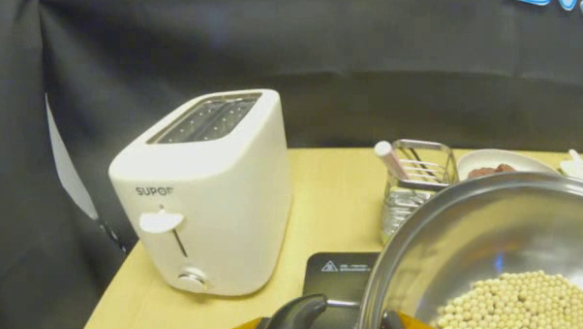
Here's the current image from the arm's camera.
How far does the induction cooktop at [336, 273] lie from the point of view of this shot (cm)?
It's 25.3 cm away.
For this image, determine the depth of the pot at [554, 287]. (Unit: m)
Approximately 0.163 m.
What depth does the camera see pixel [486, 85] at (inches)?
I'd estimate 18.7 in.
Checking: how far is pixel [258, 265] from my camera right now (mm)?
About 291 mm.
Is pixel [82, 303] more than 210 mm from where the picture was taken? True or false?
true
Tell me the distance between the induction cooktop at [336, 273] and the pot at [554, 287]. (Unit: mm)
About 195 mm, straight-line.
